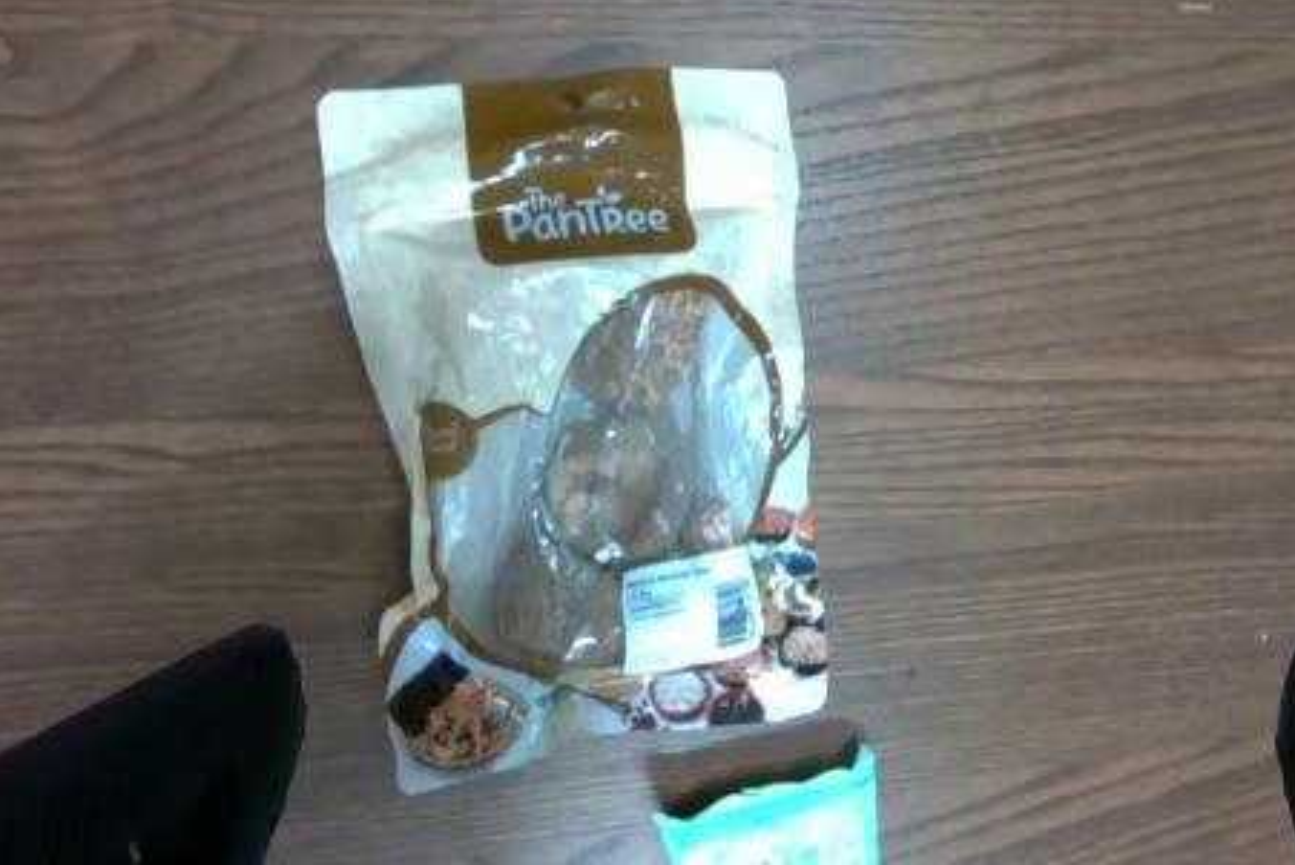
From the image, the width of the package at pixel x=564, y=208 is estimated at 13.3 cm.
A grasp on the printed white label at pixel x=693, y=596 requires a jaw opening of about 4.6 cm.
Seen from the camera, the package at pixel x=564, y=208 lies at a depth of 29.6 cm.
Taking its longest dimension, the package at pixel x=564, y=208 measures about 21.6 cm.
